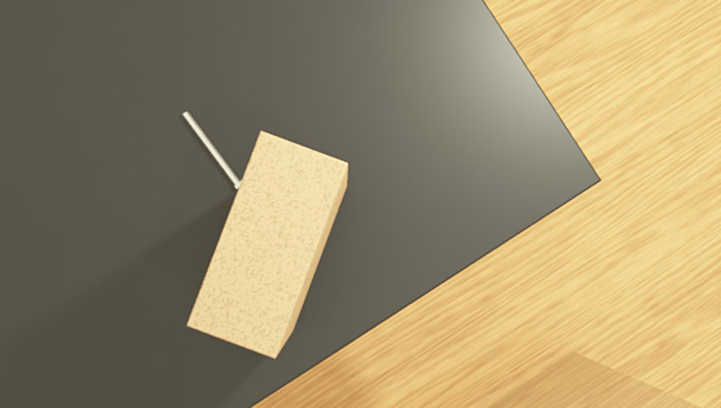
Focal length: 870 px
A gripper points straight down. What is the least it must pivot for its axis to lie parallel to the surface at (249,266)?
~90°
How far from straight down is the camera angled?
~3°
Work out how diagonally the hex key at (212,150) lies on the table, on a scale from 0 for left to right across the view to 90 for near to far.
~53°
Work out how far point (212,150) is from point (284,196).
~0.224 m
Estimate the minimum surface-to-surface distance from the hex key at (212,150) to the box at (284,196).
~0.011 m
